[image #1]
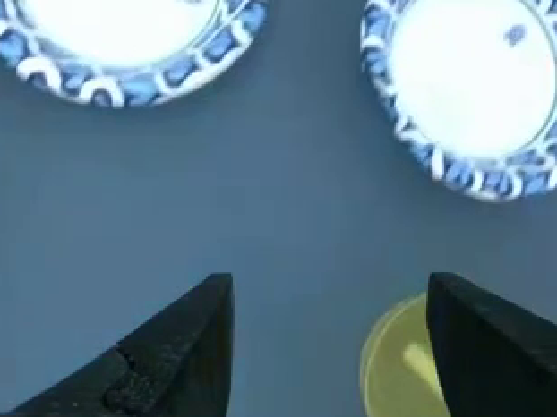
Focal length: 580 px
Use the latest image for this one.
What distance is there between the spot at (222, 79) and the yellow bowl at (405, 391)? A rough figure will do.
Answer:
25 centimetres
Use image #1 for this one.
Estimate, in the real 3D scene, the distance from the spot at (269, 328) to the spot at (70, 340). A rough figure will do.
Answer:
13 centimetres
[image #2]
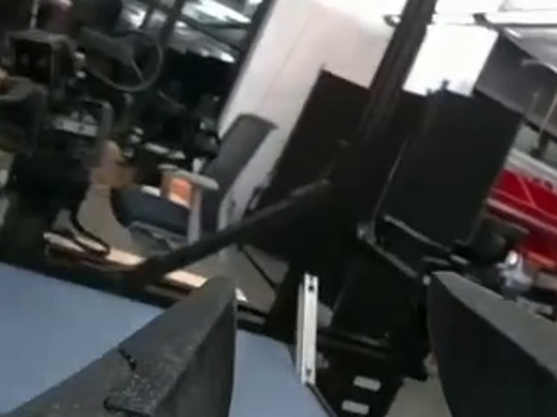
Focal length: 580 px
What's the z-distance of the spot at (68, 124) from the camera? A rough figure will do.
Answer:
57 centimetres
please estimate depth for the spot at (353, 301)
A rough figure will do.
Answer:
104 centimetres
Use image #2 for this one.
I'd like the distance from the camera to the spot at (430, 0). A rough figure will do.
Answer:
76 centimetres
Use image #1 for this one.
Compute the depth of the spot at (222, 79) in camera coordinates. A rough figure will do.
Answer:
39 centimetres
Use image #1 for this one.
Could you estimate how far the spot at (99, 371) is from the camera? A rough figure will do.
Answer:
7 centimetres
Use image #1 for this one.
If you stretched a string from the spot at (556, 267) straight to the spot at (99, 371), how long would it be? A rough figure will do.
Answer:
42 centimetres
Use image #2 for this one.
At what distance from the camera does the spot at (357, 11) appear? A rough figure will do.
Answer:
481 centimetres
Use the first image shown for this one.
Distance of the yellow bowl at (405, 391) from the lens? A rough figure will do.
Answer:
40 centimetres
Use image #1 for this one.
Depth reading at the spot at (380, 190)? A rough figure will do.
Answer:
40 centimetres
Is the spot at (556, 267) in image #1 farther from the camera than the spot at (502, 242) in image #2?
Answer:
No
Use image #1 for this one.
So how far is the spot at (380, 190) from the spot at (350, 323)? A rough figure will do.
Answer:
9 centimetres
